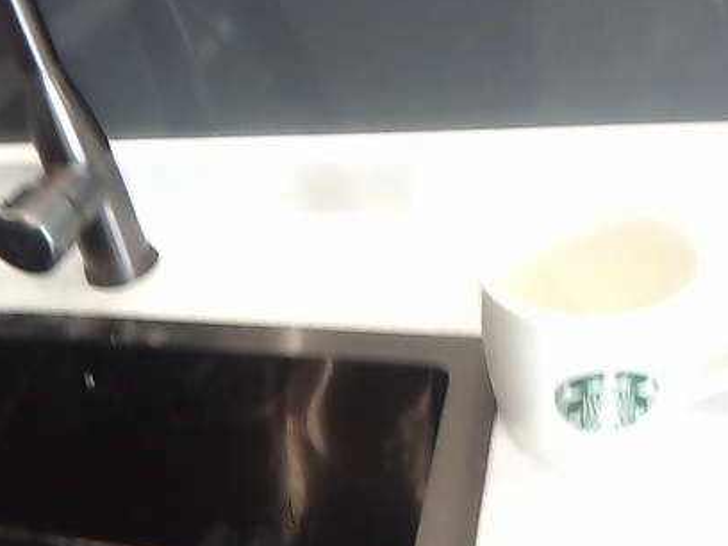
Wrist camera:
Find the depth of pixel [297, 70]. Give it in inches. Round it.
19 in
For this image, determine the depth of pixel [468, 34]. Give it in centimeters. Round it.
45 cm
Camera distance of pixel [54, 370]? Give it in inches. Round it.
19 in
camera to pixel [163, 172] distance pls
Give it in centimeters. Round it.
54 cm
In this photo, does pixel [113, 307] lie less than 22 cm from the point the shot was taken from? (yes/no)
no
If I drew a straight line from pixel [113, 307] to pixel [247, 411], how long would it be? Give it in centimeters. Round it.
11 cm
